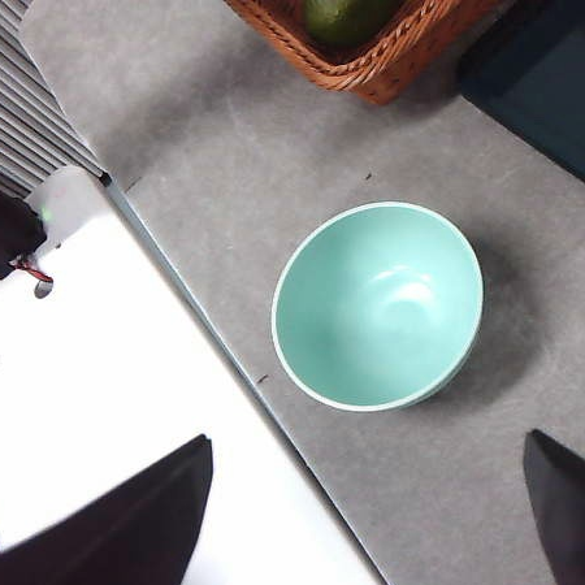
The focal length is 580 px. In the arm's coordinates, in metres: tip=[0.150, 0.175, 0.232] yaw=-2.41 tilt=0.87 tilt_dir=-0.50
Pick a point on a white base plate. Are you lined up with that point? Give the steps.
White base plate: at (98, 389)
Where the gripper would land if it went straight down: (516, 530)
Offset right in the image ≈ -0.288 m
Offset up in the image ≈ 0.101 m
Image right, in the arm's axes = (cos(yaw), sin(yaw)) = (cos(-2.41), sin(-2.41)) = (-0.744, -0.668)
Image up, in the arm's axes = (-sin(yaw), cos(yaw)) = (0.668, -0.744)
Move = offset right × image right + offset up × image up = -0.288 × (-0.744, -0.668) + 0.101 × (0.668, -0.744) = (0.282, 0.117) m
Target = tip + move = (0.150, 0.175) + (0.282, 0.117) = (0.432, 0.292) m
Distance to move = √(0.282² + 0.117²) = 0.305 m
Lined up (within 0.02 m)? 0.305 ≥ 0.02, so no
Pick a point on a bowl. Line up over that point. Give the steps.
Bowl: at (377, 306)
Where the gripper would land if it went straight down: (516, 530)
Offset right in the image ≈ -0.072 m
Offset up in the image ≈ 0.134 m
Image right, in the arm's axes = (cos(yaw), sin(yaw)) = (cos(-2.41), sin(-2.41)) = (-0.744, -0.668)
Image up, in the arm's axes = (-sin(yaw), cos(yaw)) = (0.668, -0.744)
Move = offset right × image right + offset up × image up = -0.072 × (-0.744, -0.668) + 0.134 × (0.668, -0.744) = (0.143, -0.052) m
Target = tip + move = (0.150, 0.175) + (0.143, -0.052) = (0.293, 0.123) m
Distance to move = √(0.143² + (-0.052)²) = 0.152 m
Lined up already (within 0.02 m)? 0.152 ≥ 0.02, so no
